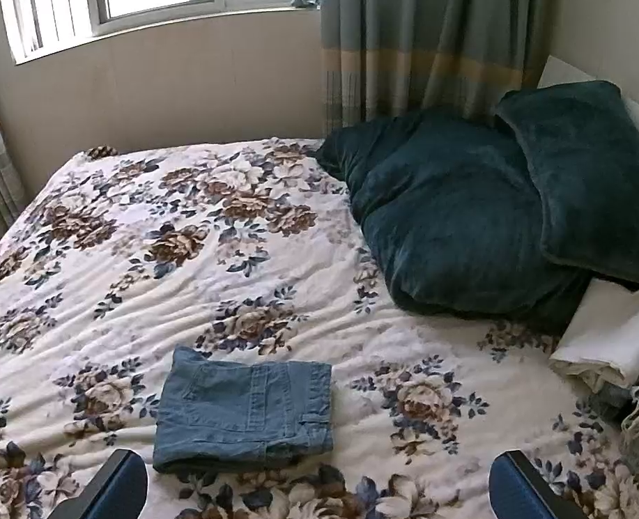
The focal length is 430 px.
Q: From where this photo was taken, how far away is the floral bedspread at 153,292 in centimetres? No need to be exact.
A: 94
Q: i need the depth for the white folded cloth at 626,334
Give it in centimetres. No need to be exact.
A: 66
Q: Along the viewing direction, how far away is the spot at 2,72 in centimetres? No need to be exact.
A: 150
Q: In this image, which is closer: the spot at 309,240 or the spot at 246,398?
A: spot at 246,398
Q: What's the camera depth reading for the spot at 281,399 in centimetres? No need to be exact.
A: 68
